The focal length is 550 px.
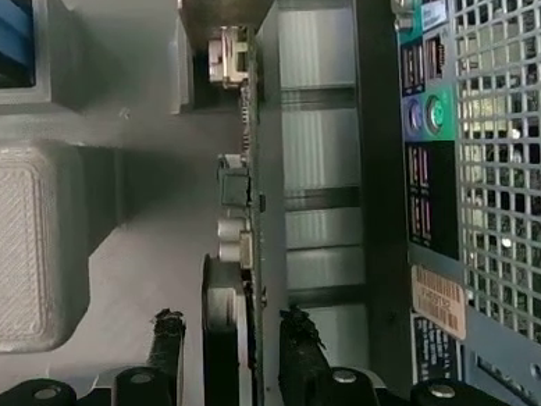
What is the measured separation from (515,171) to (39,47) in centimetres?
13.9

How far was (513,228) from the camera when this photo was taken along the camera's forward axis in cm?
14.7

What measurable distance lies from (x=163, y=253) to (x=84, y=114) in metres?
0.061

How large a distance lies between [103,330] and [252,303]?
0.093 m

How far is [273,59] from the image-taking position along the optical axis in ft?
0.689

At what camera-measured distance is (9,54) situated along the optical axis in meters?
0.145

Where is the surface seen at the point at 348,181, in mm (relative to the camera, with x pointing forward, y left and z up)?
(223, -31, 9)

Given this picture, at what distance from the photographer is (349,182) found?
0.223 m

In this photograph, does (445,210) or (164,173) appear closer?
(445,210)

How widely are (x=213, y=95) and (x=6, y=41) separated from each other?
7.3cm

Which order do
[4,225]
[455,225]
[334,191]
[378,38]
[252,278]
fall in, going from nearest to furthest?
[4,225]
[252,278]
[455,225]
[378,38]
[334,191]

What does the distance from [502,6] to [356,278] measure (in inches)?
4.70

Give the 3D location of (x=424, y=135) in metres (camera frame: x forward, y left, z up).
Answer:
(0.190, -0.052, 0.023)

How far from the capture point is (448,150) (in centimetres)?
17.6

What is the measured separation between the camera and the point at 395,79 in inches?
8.03

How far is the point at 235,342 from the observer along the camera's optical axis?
5.54 inches

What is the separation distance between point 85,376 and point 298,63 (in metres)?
0.148

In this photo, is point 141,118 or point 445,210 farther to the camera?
point 141,118

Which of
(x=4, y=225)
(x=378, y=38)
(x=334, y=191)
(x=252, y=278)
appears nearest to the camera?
(x=4, y=225)

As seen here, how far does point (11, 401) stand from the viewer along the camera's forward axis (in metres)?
0.092

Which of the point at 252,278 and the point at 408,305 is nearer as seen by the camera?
the point at 252,278

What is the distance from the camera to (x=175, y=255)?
0.210 m

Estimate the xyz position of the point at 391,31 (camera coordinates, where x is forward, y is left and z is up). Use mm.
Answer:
(202, -44, 63)
